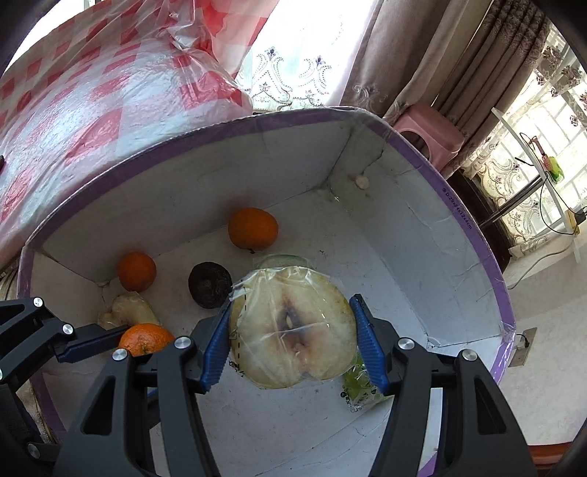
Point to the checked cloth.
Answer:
(91, 102)

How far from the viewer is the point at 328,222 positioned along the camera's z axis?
0.246 meters

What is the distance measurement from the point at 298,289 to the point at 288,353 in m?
0.031

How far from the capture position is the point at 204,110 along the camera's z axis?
13.3cm

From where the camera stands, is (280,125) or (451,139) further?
(451,139)

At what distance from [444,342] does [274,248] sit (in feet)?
0.685

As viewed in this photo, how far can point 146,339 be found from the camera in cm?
9.8

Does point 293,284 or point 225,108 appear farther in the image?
point 225,108

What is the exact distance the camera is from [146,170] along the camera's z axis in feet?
0.386

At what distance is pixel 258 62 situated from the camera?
720mm

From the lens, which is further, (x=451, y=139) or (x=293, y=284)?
(x=451, y=139)

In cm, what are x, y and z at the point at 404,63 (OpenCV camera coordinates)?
(41.1, -67.3, 56.9)

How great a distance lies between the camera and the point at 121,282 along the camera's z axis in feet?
0.496

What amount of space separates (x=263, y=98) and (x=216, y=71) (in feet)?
2.880

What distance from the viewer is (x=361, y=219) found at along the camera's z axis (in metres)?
0.243

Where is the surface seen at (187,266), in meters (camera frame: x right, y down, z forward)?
(-0.102, 0.022, 0.196)

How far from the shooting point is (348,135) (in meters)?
0.192

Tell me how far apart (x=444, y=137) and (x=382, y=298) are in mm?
837
